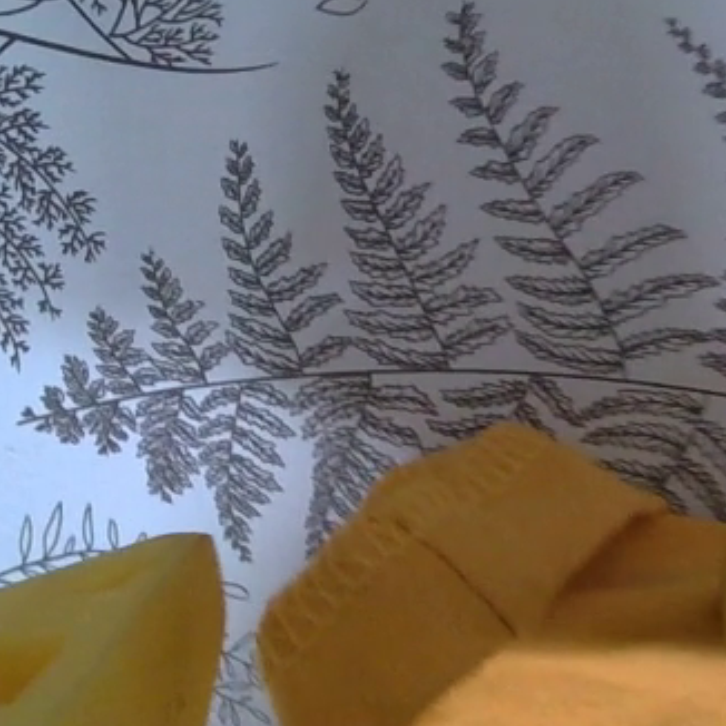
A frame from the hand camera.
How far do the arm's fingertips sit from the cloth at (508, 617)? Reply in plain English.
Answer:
Measured at the fingertips, my distance to the cloth at (508, 617) is 0.6 centimetres.
